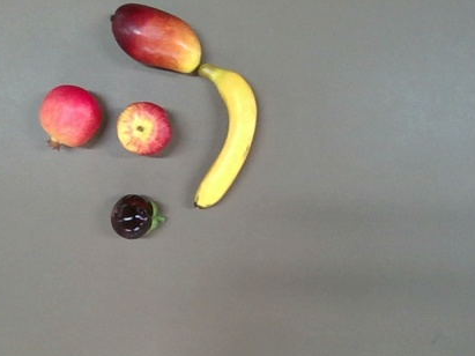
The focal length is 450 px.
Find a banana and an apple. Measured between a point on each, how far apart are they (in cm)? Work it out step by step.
Banana: at (237, 95), depth ≈ 57.9 cm
Apple: at (142, 126), depth ≈ 57.0 cm
Difference in the image plane ≈ 12.9 cm
Depth difference = 57.9 - 57.0 = 0.9 cm
Distance = √(difference in the image plane² + depth difference²) = √(12.9² + 0.9²) = 12.9 cm
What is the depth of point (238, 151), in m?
0.60
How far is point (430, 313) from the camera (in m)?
0.66
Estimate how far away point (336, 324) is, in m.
0.67
